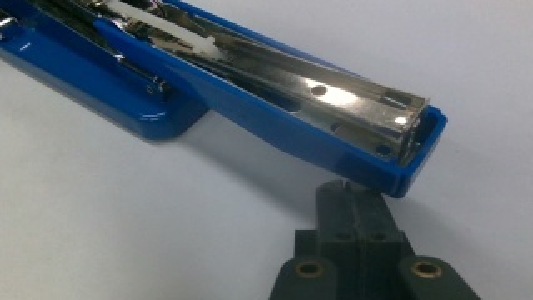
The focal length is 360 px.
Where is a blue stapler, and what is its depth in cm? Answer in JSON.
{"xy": [140, 55], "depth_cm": 11.7}
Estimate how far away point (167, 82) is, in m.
0.121
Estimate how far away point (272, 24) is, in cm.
17.1
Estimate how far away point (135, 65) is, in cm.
12.4
